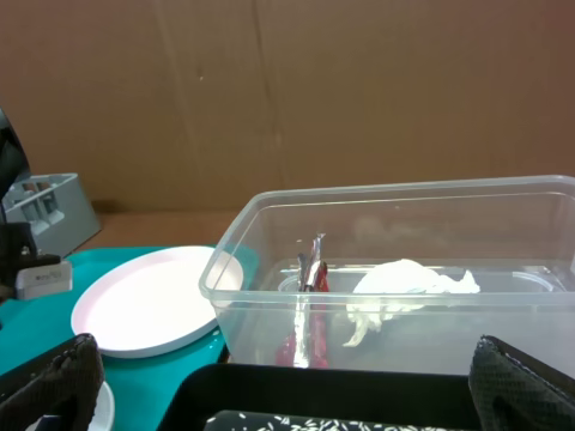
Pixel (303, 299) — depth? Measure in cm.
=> 26.5
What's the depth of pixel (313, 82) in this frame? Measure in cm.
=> 56.0
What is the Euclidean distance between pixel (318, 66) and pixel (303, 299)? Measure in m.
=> 0.393
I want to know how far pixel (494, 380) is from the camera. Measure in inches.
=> 3.4
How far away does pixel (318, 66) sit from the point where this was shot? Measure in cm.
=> 55.0
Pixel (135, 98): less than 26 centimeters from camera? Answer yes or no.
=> No
